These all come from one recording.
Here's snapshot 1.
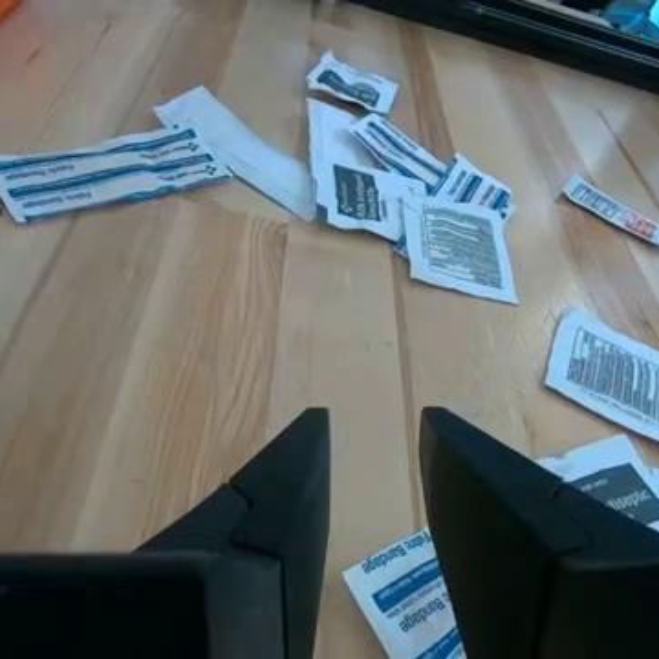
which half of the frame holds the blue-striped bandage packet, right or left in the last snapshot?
left
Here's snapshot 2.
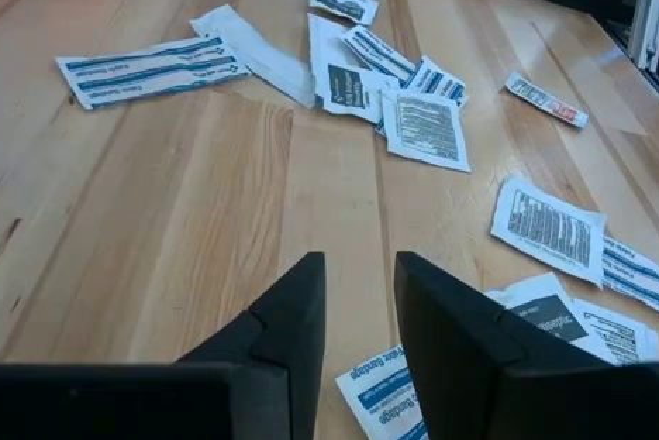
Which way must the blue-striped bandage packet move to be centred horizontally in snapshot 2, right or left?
right
